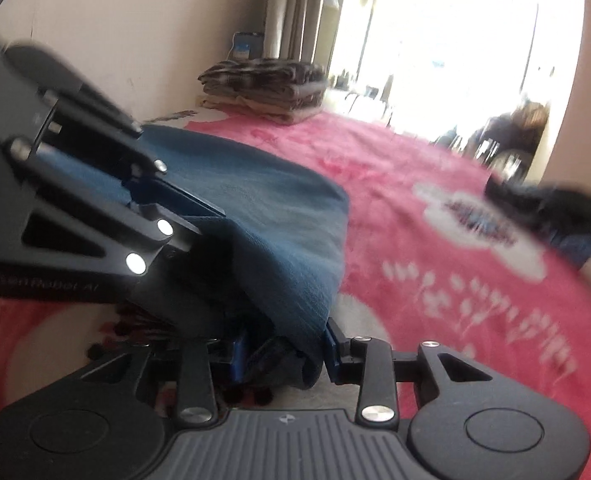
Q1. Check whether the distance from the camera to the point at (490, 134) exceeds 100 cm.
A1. Yes.

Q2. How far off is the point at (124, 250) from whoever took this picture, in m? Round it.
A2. 0.08

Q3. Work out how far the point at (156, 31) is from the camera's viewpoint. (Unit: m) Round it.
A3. 1.08

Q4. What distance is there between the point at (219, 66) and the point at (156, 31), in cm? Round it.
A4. 81

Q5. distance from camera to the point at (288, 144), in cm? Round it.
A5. 50

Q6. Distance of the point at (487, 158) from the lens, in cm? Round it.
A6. 188

